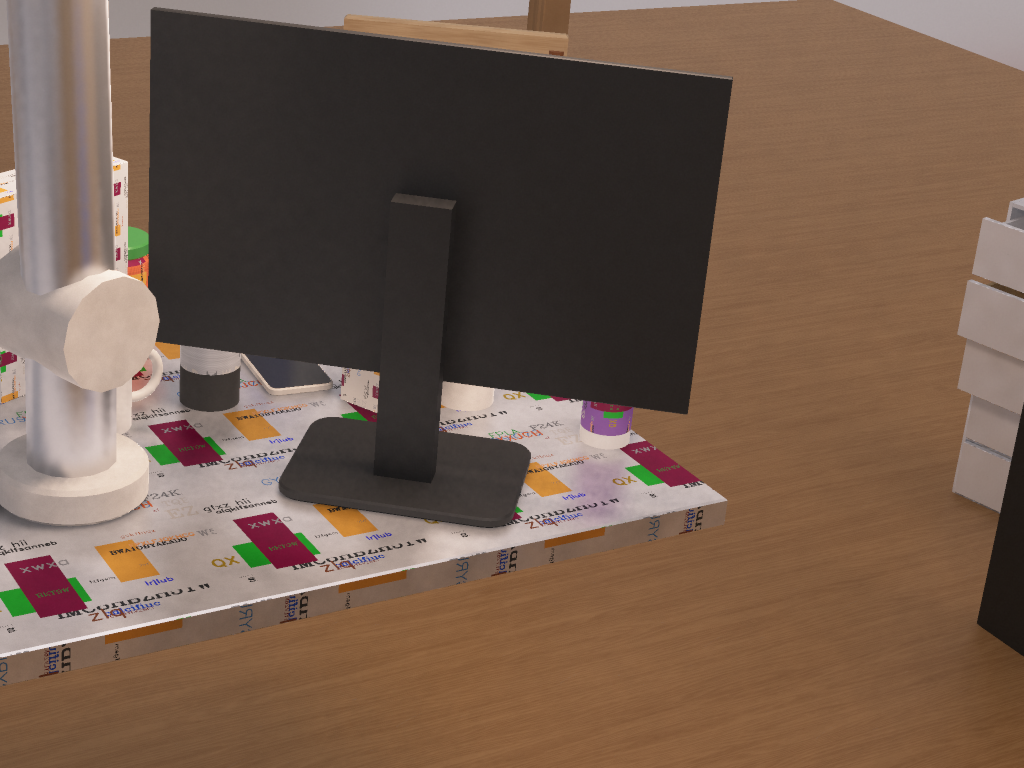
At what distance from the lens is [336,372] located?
204.0 centimetres

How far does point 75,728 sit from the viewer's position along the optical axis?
9.583ft

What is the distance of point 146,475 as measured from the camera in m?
1.738

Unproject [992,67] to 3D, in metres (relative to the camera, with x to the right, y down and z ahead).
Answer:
(1.803, -1.188, 7.256)

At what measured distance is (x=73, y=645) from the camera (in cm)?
153.0

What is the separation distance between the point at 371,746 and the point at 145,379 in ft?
3.680

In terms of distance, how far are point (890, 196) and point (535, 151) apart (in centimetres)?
416.1

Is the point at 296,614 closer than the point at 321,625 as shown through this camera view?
Yes

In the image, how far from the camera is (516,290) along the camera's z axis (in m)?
1.744

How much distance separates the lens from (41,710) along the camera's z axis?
2.956 m

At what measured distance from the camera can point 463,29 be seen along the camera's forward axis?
3606 mm

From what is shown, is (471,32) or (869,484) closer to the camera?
(471,32)

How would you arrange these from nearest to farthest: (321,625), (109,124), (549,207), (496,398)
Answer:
(109,124) < (549,207) < (496,398) < (321,625)

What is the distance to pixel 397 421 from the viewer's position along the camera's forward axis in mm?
1784

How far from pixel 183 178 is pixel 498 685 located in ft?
5.119

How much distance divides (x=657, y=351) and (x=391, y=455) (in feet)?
0.875

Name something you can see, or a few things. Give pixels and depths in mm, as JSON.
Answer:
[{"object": "monitor", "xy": [429, 235], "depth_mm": 1707}]

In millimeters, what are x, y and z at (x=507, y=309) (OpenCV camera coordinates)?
(-4, -68, 1753)
